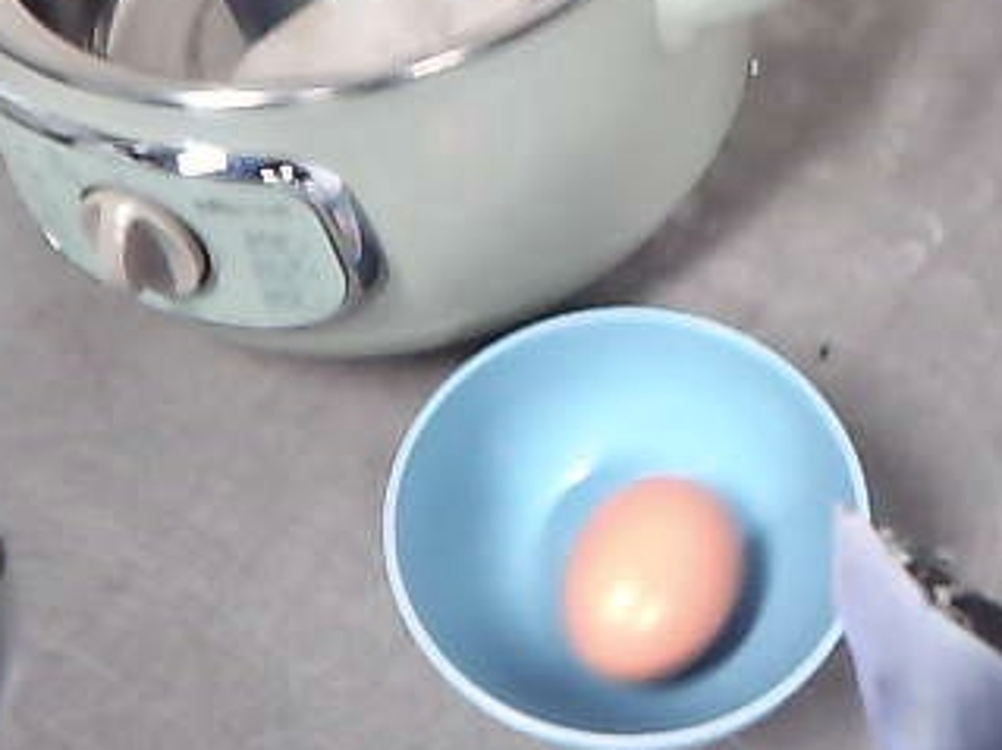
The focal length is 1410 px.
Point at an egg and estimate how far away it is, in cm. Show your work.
Pixel: (654, 563)
Edge pixels: (654, 478), (654, 679)
Span in the image = 679 - 478 = 201 px
Actual span: about 5.2 cm
Distance from the camera = focal length * actual span / span in the image = 1410 * 5.2 / 201 = 36.5 cm
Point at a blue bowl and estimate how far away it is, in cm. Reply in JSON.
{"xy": [592, 400], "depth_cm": 39.9}
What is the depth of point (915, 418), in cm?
41.7
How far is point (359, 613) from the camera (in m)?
0.409
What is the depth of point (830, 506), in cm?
35.9
